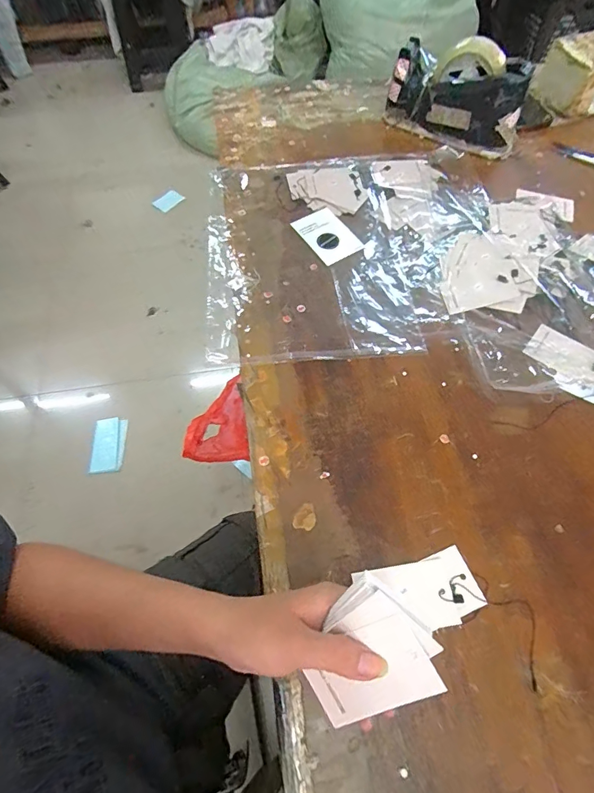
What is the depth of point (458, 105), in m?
0.593
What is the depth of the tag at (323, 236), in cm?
56.1
